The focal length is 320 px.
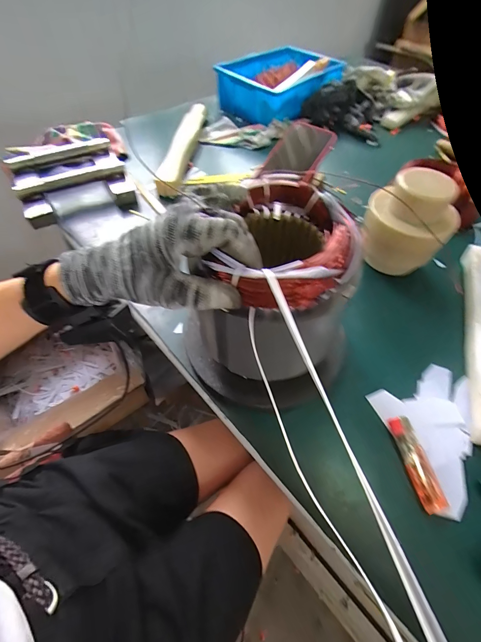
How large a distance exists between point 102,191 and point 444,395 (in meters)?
0.600

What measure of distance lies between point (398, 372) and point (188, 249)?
0.968 feet

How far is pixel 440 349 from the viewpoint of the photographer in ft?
1.327

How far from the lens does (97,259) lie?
0.801 feet

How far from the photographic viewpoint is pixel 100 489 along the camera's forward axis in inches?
16.72

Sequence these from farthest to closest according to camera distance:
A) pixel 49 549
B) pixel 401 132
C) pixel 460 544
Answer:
1. pixel 401 132
2. pixel 49 549
3. pixel 460 544

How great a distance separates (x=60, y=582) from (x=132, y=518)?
0.369 ft

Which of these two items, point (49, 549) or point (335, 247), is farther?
point (49, 549)

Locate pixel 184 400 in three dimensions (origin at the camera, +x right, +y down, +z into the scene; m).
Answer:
(-0.191, 0.268, 1.080)

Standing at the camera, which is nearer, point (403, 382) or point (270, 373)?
point (270, 373)

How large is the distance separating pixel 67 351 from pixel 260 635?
0.876 meters

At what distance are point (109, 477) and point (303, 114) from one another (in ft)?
2.928

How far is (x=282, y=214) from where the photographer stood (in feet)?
1.065

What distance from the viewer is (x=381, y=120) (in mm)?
794

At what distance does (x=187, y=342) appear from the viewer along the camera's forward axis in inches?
15.66

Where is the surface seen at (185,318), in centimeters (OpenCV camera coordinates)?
(-7.1, -0.4, 41.3)

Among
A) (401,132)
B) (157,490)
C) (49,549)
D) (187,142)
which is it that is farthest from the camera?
(401,132)

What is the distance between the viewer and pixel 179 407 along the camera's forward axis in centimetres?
107.4

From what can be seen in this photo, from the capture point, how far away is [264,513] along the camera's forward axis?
499 mm

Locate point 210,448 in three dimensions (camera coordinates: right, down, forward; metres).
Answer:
(-0.049, 0.210, 0.524)

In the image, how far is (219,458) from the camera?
0.519 metres

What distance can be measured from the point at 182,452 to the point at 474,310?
46.8 centimetres

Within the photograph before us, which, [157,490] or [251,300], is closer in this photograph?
[251,300]
